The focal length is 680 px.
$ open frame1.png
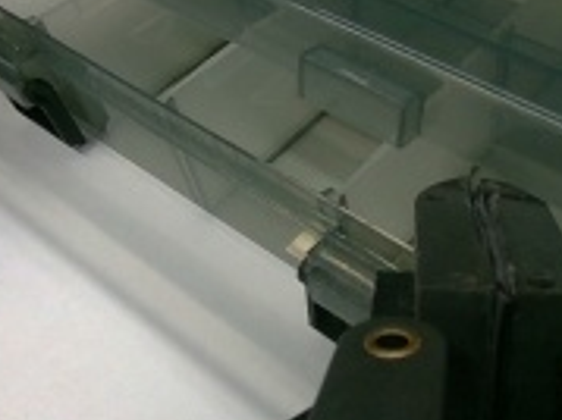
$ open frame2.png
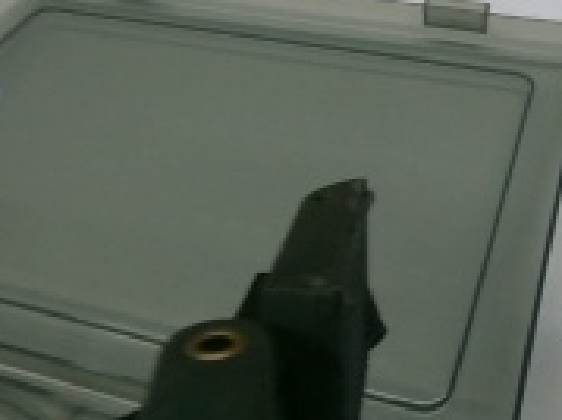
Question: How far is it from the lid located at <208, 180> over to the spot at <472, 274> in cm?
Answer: 8.0

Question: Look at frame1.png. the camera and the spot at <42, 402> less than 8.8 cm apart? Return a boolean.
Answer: False

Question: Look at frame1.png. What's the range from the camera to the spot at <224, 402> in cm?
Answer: 15.4

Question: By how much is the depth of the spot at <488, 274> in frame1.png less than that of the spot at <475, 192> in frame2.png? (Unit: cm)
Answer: 10.1

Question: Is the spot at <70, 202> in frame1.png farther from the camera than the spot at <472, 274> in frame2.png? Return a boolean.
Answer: True

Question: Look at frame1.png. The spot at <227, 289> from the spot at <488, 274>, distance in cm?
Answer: 10.3

